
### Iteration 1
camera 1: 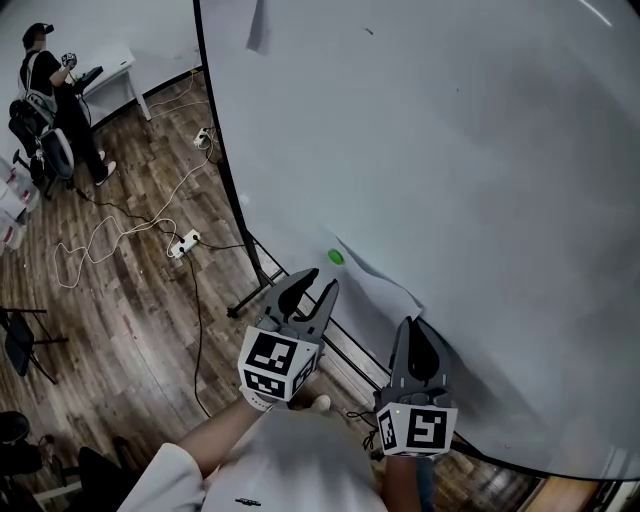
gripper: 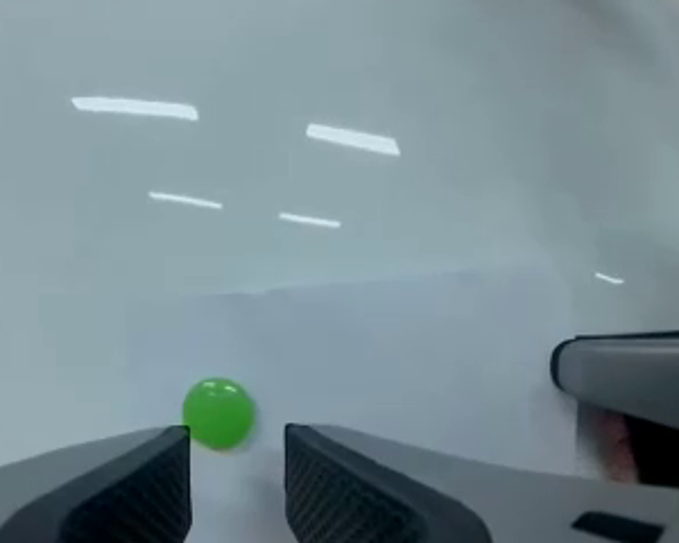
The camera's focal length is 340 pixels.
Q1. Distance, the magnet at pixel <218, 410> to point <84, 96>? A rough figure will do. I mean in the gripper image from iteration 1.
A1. 18cm


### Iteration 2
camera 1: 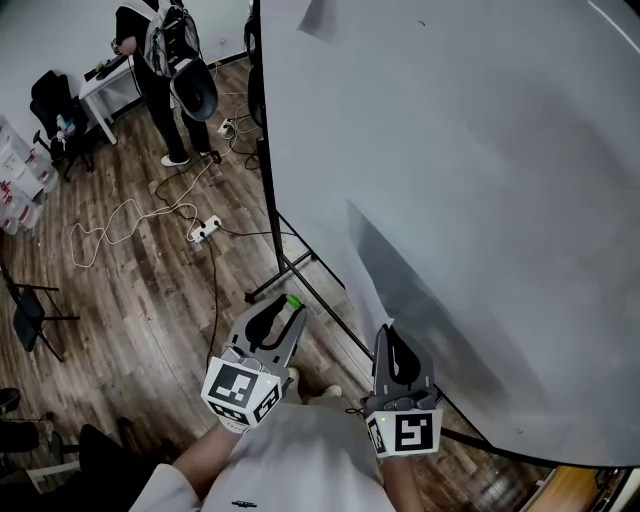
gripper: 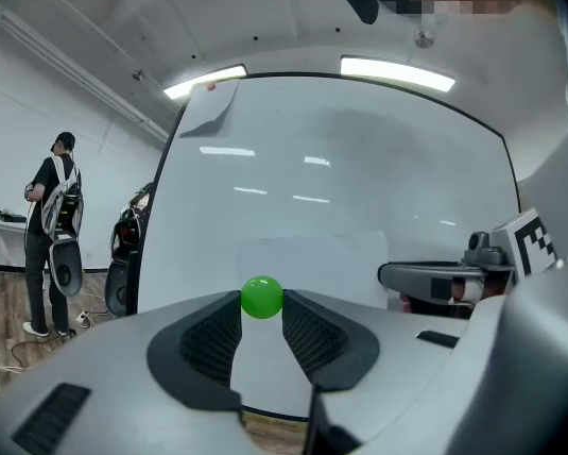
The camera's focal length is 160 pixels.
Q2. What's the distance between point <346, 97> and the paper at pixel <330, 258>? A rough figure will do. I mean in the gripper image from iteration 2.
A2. 39cm

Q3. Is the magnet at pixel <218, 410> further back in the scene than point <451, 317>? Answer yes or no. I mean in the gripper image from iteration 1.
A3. no

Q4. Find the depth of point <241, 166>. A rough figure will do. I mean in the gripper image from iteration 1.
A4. 15cm

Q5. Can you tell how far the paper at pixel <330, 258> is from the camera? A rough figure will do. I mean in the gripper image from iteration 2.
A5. 18cm

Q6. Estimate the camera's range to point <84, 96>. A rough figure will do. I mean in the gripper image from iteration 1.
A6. 14cm

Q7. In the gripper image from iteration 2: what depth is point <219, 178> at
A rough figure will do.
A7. 32cm

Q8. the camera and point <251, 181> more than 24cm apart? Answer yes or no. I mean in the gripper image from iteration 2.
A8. yes

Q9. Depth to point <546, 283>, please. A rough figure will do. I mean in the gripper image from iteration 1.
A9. 17cm

